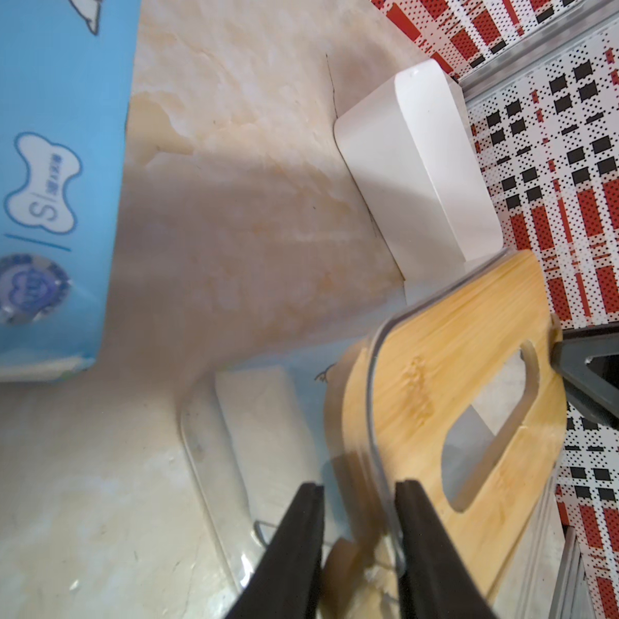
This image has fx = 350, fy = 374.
How big is the gap between the gripper tips and the bamboo plate seen at [407, 379]? About 3 cm from the bamboo plate seen at [407, 379].
